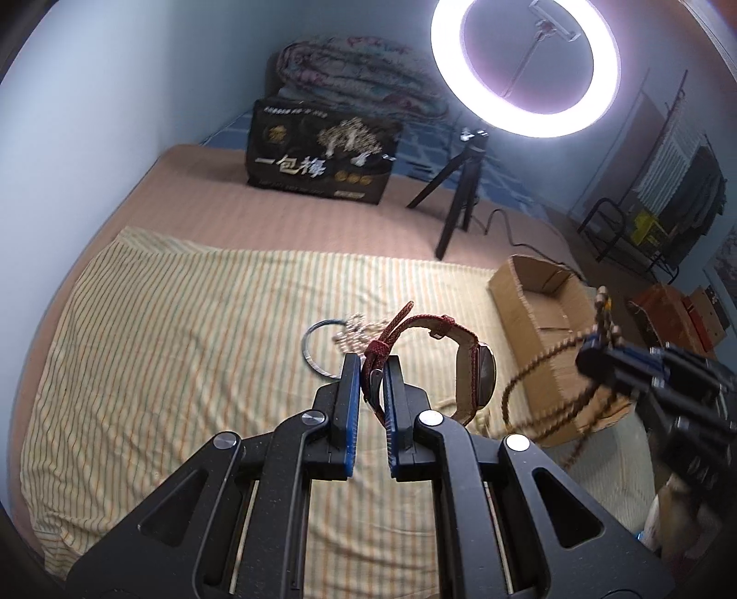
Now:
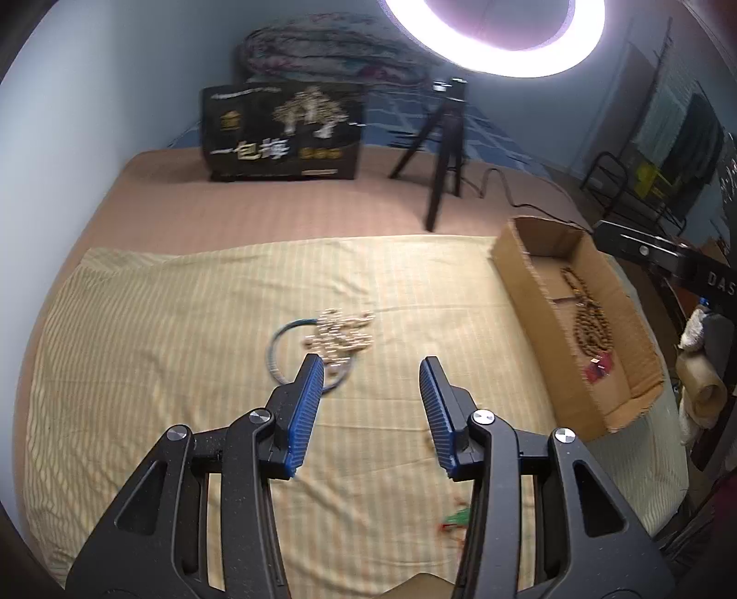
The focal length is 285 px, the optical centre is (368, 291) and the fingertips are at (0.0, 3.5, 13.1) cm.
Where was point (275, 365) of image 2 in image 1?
[308, 353]
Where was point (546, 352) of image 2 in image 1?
[529, 370]
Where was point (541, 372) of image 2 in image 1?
[523, 385]
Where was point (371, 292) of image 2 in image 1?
[390, 304]
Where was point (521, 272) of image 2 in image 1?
[514, 302]
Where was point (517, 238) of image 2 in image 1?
[513, 273]
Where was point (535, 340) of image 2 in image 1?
[520, 359]
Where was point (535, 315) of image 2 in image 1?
[522, 339]
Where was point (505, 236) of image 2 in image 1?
[503, 270]
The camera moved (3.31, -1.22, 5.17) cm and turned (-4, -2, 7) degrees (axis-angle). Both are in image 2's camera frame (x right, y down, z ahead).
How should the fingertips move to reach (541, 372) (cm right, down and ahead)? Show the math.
Match in image 1: (523, 385)
Lens distortion: significant, but it mostly cancels in the depth
Without the rotation = (523, 385) rotated by (4, 2, -7) degrees = (542, 345)
Disparity in y = 345 − 372 = -27 px
Pixels from centre = 345 − 291 = 54 px
Depth = (focal length × move down − pixels from centre × move ahead) ÷ disparity = (285 × (-1.22) − 54 × 5.17) ÷ (-27) = (-347.7 − 279.18) ÷ (-27) = -626.88 ÷ (-27) = 23.2 cm
Right of the camera ≈ 16.7 cm
Down from the camera ≈ 7.8 cm
Offset = (right, down, depth) − fingertips = (16.7, 7.8, 23.2) − (0.0, 3.5, 13.1) = (16.7, 4.3, 10.1) cm
If I closed now, would that point be between the fingertips? no
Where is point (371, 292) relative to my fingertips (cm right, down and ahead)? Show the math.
Match in image 1: (390, 304)
Lens distortion: small
Without the rotation = (390, 304) rotated by (4, 2, -7) degrees = (400, 281)
Disparity in x = 400 − 371 = 29 px
Pixels from centre = 400 − 368 = 32 px
Depth = (focal length × move right − pixels from centre × move ahead) ÷ disparity = (285 × 3.31 − 32 × 5.17) ÷ 29 = (943.35 − 165.44) ÷ 29 = 777.91 ÷ 29 = 26.8 cm
Right of the camera = (x − centre x) × depth ÷ focal length = (371 − 368) × 26.8 ÷ 285 = 0.3 cm
Down from the camera = (y − centre y) × depth ÷ focal length = (292 − 291) × 26.8 ÷ 285 = 0.1 cm
Offset = (right, down, depth) − fingertips = (0.3, 0.1, 26.8) − (0.0, 3.5, 13.1) = (0.3, -3.4, 13.7) cm
If I closed now, would that point be between the fingertips? no
